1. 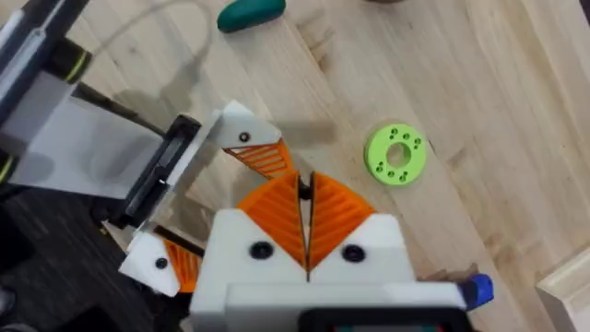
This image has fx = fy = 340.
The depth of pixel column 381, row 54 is 479 mm.
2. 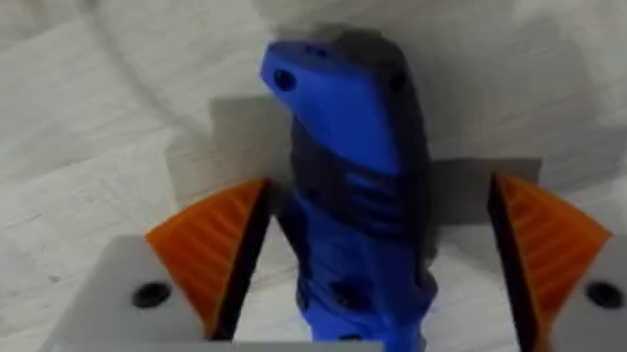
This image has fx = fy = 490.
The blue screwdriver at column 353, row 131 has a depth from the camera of 146 mm.
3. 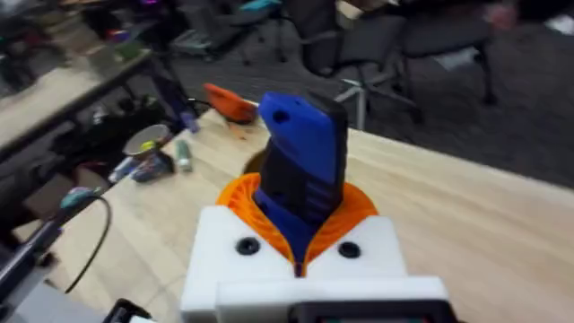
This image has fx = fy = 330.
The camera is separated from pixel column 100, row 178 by 1087 mm.
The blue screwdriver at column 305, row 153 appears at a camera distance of 154 mm.
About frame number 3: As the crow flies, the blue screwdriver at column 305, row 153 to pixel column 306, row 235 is 41 mm.
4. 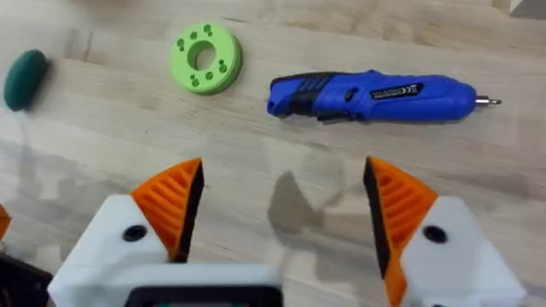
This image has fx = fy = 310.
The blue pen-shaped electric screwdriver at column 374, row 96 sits 303 mm from the camera.
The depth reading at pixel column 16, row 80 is 428 mm.
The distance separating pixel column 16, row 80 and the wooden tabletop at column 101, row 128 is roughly 136 mm.
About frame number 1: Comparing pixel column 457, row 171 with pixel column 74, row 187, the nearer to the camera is pixel column 74, row 187.
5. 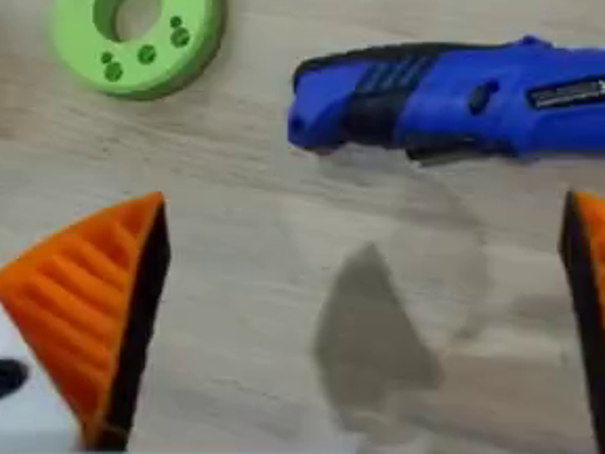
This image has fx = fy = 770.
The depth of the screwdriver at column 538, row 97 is 312 mm.
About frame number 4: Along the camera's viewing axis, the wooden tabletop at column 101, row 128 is 425 mm out.
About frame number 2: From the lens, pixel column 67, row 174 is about 206 mm away.
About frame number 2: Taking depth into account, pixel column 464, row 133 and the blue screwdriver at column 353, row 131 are 60 mm apart.
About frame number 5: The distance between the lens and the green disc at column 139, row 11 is 407 mm.
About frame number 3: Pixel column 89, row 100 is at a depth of 1997 mm.
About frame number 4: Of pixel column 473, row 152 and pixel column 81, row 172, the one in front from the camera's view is pixel column 473, row 152.
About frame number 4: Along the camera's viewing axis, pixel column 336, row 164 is 346 mm out.
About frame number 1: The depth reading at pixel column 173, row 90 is 443 mm.
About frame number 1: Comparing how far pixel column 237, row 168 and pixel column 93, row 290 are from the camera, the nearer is pixel column 237, row 168.
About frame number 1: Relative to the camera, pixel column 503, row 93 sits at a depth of 514 mm.
